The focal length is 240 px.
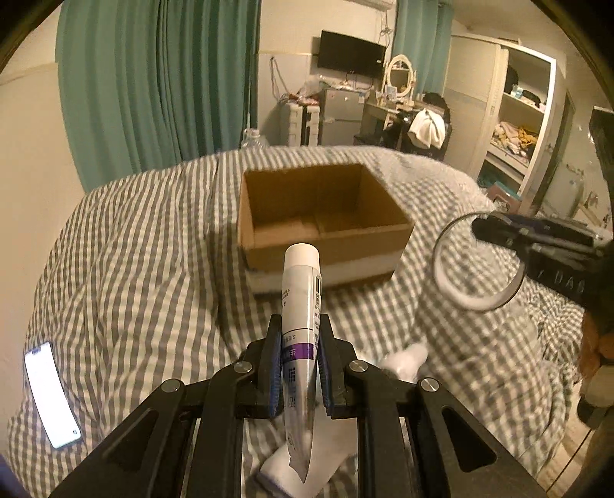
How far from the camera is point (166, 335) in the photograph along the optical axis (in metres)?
0.218

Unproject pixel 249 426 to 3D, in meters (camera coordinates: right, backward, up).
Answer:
(-0.054, -0.201, -0.175)

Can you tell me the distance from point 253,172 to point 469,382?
434 millimetres

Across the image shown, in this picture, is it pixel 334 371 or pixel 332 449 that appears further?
pixel 332 449

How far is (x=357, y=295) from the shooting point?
13.35 inches

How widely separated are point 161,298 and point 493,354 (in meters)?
0.407

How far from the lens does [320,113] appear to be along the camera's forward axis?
1.795m

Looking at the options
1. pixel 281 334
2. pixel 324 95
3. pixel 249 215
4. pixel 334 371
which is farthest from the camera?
pixel 324 95

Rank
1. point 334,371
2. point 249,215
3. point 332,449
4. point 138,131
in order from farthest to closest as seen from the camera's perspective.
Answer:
point 138,131 → point 249,215 → point 332,449 → point 334,371

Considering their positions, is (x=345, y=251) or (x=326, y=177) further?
(x=326, y=177)

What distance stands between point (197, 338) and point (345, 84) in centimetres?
253.6

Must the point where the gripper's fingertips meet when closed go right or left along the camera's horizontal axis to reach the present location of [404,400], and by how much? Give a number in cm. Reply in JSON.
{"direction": "right", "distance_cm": 3.5}

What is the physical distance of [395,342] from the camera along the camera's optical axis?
297 millimetres

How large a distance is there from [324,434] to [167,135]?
2358mm

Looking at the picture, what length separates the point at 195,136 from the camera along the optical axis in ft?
6.216

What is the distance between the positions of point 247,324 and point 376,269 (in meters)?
0.197

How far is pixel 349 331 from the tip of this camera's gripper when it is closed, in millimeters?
186

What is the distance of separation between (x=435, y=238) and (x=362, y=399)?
424 mm

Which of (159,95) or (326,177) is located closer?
(326,177)

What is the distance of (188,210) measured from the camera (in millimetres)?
428

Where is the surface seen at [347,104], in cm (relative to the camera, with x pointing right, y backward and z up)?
(42.0, -175.7, 142.6)

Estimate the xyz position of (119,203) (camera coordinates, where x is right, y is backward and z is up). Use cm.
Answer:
(-40.7, -40.5, 13.2)

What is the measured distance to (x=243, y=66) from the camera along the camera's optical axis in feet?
5.087

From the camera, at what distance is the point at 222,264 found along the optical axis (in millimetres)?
370

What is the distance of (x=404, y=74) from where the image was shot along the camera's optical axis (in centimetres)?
183.1

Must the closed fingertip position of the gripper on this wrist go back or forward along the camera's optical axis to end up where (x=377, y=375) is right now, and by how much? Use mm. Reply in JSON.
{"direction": "back", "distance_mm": 58}

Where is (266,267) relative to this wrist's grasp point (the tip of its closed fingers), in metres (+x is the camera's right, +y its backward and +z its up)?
(-0.040, -0.144, 0.029)
